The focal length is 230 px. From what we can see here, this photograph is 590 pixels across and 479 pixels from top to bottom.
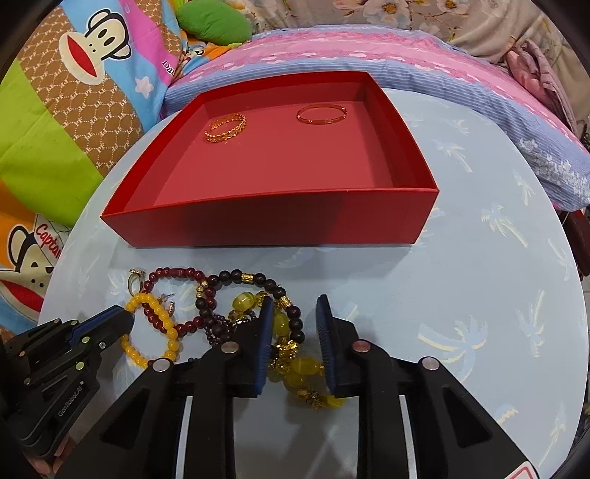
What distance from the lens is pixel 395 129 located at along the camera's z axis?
0.156 meters

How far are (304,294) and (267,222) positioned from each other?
0.049 metres

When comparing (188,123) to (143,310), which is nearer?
(143,310)

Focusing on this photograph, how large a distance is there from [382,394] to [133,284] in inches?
7.80

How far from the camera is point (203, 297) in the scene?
137 millimetres

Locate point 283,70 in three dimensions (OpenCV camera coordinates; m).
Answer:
(-0.023, -0.333, 0.335)

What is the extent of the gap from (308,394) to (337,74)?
33.3cm

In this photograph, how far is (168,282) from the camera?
0.156 meters

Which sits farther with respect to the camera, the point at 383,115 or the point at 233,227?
the point at 383,115

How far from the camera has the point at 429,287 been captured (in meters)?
0.125

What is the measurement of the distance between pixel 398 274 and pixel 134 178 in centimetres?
23.9

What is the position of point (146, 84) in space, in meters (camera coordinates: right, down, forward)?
(-0.331, -0.362, 0.323)

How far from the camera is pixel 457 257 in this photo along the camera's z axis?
13.1 centimetres

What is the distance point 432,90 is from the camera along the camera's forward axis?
0.285m

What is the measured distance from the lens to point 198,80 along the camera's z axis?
1.227ft

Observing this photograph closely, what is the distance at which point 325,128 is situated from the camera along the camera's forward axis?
22.9cm

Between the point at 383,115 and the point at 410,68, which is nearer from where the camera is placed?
the point at 383,115
